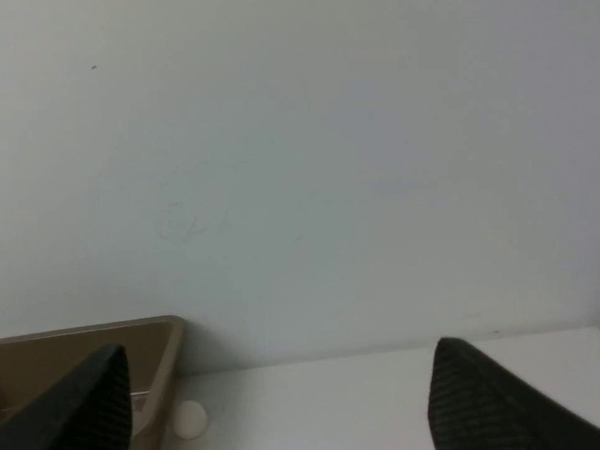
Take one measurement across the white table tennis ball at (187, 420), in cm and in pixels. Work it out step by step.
True size: about 3.9 cm
Edges: (171, 420), (207, 420)
Size in the image = 207 - 171 = 36 px
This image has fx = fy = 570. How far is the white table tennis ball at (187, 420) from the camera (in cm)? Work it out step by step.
Depth = focal length * true size / size in the image = 570 * 3.9 / 36 = 61.8 cm
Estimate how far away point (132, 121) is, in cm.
63.0
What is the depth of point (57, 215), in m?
0.676
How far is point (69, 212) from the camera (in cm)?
67.4
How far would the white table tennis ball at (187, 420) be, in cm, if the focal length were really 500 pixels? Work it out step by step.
Depth = focal length * true size / size in the image = 500 * 3.9 / 36 = 54.2 cm
